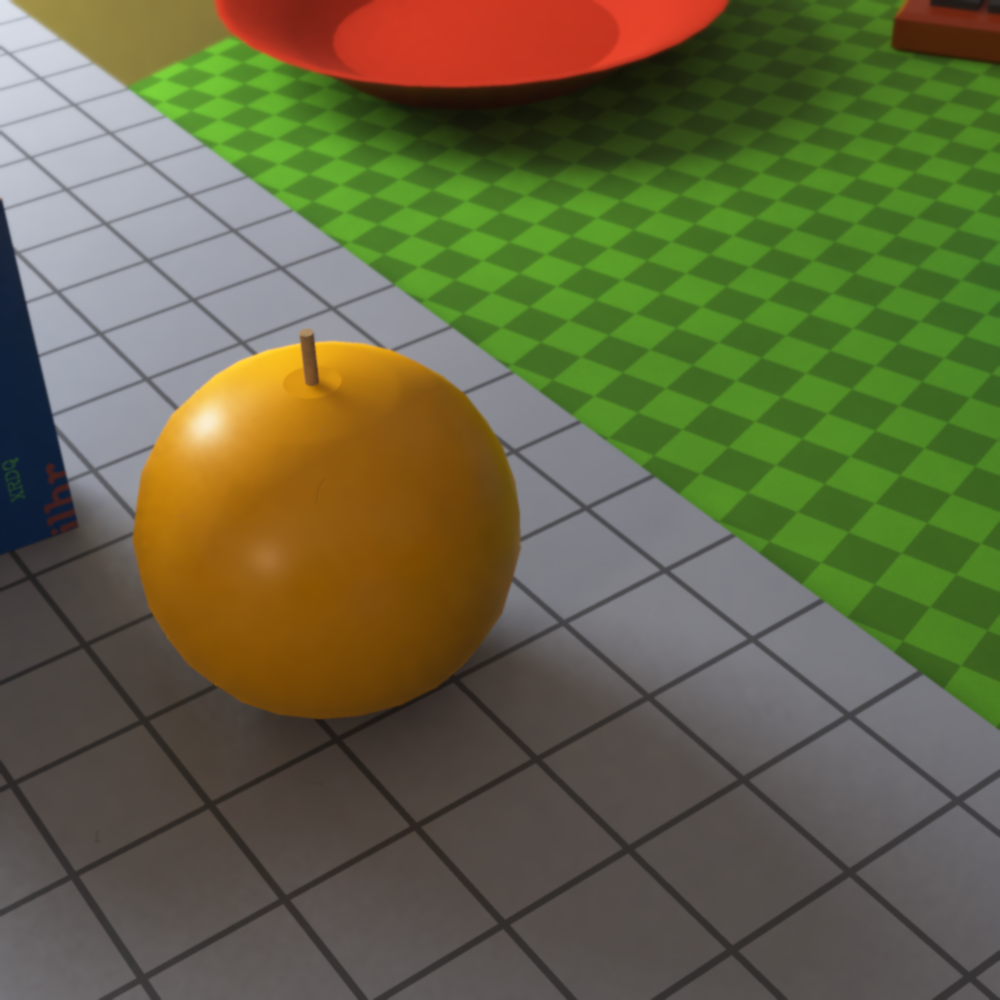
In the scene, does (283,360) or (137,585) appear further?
(137,585)

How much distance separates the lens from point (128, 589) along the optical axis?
0.354 metres

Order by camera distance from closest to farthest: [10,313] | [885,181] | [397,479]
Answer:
[397,479]
[10,313]
[885,181]

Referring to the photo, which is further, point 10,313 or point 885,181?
point 885,181

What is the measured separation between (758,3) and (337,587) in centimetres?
39.5

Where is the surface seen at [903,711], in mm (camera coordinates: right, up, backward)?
(76, -40, -319)

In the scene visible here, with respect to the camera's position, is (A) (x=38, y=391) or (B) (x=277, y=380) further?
(A) (x=38, y=391)

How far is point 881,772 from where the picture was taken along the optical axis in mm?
307

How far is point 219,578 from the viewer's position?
284 millimetres

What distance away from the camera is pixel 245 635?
0.939 ft

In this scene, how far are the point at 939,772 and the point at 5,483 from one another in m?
0.197

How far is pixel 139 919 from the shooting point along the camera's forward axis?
0.938 ft

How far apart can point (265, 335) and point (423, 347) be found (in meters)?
0.042

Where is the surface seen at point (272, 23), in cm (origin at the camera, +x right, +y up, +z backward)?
(-7.6, 16.0, -56.7)

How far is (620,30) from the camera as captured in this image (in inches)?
22.78

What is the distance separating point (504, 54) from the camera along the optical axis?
0.566 meters

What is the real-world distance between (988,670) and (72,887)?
17.8 cm

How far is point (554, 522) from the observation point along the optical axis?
36.8cm

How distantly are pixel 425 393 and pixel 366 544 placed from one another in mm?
33

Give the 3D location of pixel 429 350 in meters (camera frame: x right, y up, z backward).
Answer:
(-0.018, 0.038, -0.424)

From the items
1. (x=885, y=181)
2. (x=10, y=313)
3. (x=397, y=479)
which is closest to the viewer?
(x=397, y=479)

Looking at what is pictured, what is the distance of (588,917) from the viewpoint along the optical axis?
0.930 ft

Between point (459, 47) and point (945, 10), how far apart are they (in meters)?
0.162
